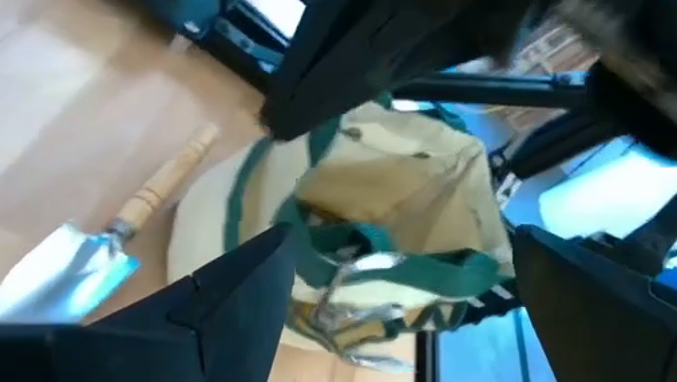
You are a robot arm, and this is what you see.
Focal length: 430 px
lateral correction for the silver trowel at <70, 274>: Left
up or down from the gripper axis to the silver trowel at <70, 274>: Down
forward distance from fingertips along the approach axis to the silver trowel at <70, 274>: 9 centimeters
